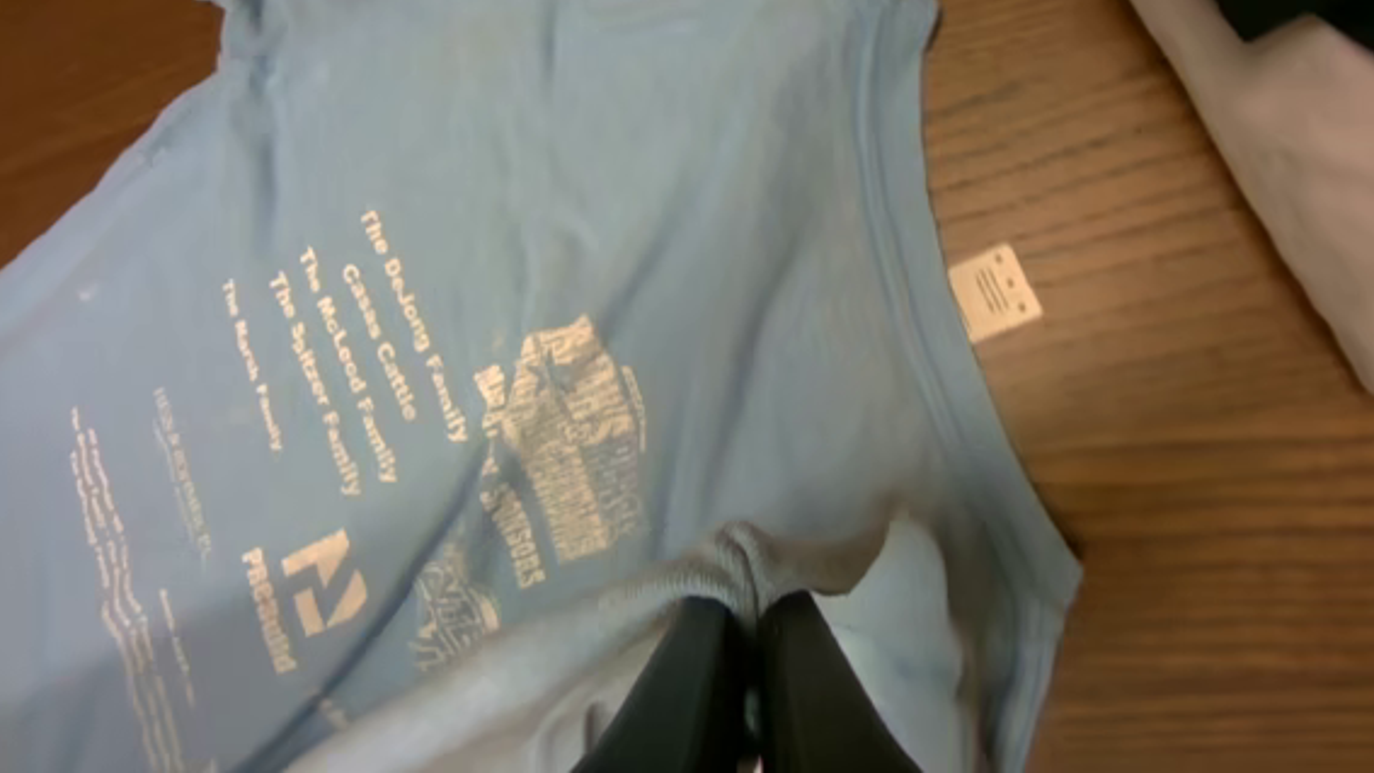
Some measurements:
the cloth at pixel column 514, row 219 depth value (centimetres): 32.0
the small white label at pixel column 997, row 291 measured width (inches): 0.9
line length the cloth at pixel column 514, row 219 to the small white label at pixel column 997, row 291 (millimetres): 190
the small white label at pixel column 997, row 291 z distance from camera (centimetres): 25.7
